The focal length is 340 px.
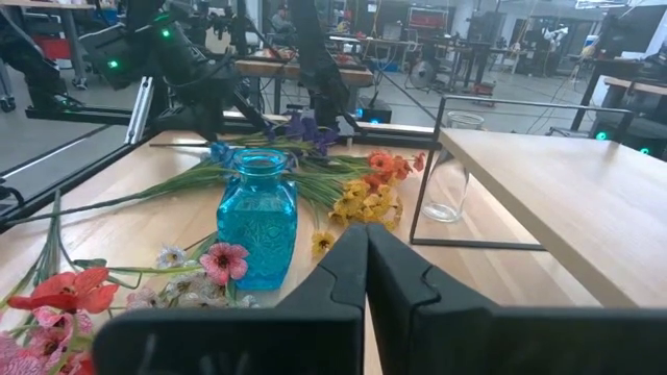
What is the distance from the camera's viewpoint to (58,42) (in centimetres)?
321.7

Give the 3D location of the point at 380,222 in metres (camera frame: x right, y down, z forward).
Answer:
(0.060, 0.043, 0.421)

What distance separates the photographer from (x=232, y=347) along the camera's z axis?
0.111 ft

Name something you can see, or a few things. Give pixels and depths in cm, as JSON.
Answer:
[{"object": "teal vase", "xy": [256, 213], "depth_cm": 27.5}]

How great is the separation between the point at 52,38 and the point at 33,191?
149.82 inches

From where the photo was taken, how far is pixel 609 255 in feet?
0.51

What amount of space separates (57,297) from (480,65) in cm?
445.8

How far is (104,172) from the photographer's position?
52.0 centimetres

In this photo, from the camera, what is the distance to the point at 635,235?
17.6 cm

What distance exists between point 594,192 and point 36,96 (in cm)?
95.2

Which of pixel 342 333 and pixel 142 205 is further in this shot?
pixel 142 205

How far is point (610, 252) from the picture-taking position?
15.9 centimetres

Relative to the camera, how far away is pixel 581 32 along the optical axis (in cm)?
368.7

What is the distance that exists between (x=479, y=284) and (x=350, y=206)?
6.57 inches

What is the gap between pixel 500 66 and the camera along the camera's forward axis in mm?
3913

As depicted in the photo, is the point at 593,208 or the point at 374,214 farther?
the point at 374,214

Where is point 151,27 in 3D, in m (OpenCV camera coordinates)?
(-0.257, -0.228, 0.476)

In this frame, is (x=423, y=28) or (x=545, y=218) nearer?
(x=545, y=218)
